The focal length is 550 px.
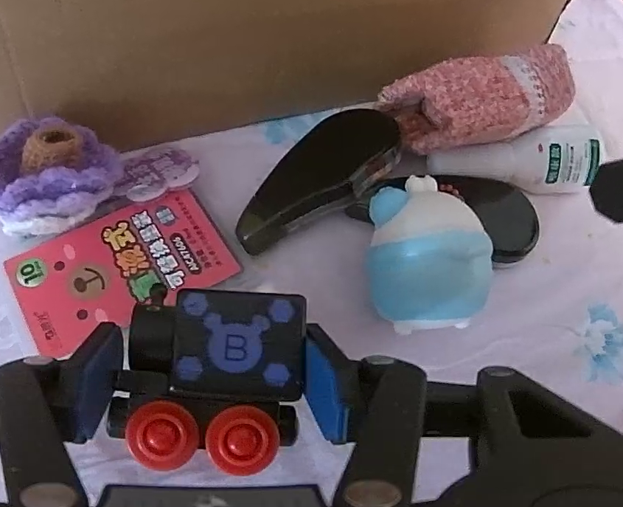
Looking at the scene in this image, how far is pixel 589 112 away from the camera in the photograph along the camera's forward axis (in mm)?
293

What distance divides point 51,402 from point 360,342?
125mm

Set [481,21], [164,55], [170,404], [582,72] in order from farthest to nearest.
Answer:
[582,72] > [481,21] > [164,55] > [170,404]

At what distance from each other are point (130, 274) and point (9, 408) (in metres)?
0.11

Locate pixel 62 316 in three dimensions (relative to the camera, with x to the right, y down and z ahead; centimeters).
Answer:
(-8.3, 2.3, 17.1)

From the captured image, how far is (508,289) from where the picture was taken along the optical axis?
22.2 cm

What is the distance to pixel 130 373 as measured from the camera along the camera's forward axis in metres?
0.13

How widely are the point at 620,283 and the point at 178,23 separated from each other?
8.86 inches

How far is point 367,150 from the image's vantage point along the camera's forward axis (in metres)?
0.21

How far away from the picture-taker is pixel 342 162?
0.21 metres

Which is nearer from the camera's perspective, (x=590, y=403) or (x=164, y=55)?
(x=164, y=55)

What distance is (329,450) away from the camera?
6.98 inches

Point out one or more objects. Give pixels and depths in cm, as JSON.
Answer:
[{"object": "pink card packet", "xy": [123, 270], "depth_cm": 18.4}, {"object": "open brown cardboard box", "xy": [254, 34], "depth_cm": 18.8}]

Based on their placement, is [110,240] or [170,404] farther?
[110,240]

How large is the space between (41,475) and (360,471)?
4.2 cm

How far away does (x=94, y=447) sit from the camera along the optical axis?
0.16 m

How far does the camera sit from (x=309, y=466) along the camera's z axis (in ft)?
0.57

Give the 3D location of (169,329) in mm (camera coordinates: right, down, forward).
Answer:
(-36, 20, 136)
